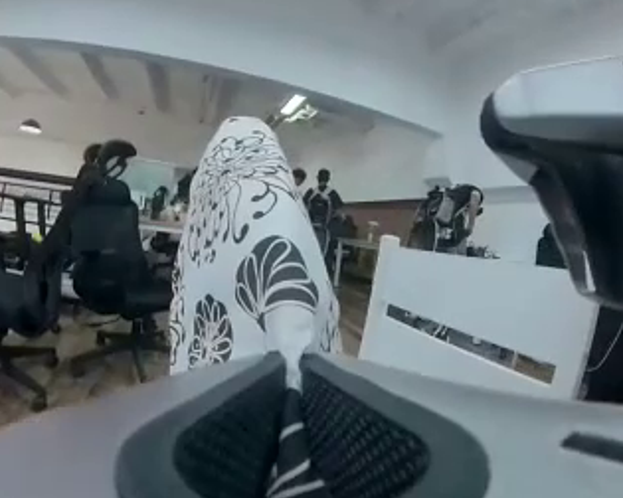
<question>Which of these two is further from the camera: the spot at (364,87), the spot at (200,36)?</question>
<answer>My answer is the spot at (364,87).</answer>
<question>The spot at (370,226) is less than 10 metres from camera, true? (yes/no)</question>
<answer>Yes</answer>
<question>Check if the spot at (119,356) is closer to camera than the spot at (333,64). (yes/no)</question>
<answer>Yes</answer>
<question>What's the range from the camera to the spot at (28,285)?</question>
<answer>0.84 metres from the camera.</answer>
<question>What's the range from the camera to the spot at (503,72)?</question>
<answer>Maybe 2.58 metres.</answer>
